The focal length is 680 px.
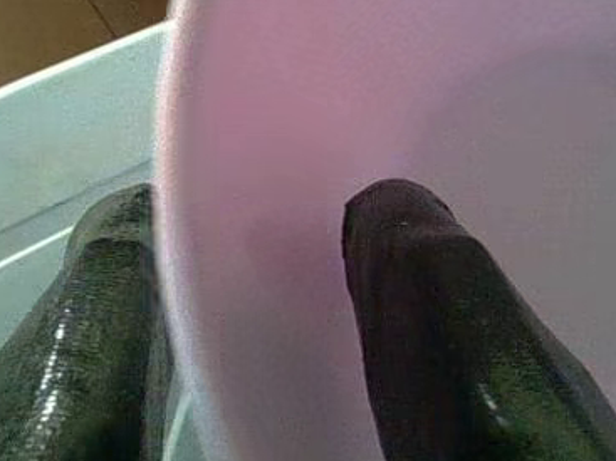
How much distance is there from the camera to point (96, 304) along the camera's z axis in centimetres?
6.5

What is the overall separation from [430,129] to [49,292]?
0.261 ft

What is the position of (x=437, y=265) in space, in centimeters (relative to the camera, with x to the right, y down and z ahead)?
(1.3, 0.3, 7.3)

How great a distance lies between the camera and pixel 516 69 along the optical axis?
132 millimetres

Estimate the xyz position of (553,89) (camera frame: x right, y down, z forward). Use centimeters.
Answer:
(4.7, -2.7, 13.6)

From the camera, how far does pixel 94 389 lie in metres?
0.060

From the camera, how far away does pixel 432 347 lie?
0.230 feet

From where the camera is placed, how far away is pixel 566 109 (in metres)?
0.137

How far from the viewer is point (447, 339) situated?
6.8 centimetres

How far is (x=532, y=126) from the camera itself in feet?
0.444

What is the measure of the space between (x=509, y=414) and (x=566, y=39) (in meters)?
0.092

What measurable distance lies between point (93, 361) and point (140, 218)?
0.061 feet

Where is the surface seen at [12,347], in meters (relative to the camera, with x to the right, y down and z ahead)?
(-0.028, 0.011, 0.063)

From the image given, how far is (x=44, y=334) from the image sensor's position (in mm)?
63

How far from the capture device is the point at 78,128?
0.124 m

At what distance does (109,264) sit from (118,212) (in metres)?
0.010

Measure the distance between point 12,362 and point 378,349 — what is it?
0.041 metres
